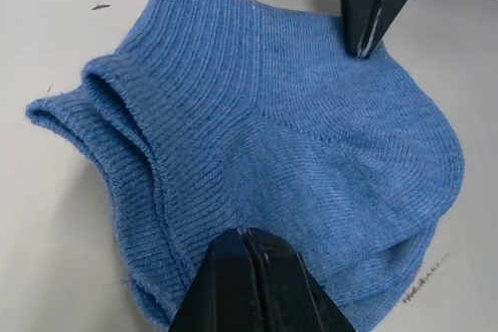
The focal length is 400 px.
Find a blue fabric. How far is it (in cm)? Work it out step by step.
Location: (231, 115)
Opposite edges: (127, 36), (388, 310)
Size in the image = √((388 - 127)² + (310 - 36)²) = 378 px
Physical size ≈ 9.9 cm
Distance from the camera = focal length · physical size / size in the image = 400 · 9.9 / 378 = 10.5 cm
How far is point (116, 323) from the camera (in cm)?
10.1
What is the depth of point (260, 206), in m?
0.103
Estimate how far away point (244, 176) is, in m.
0.106
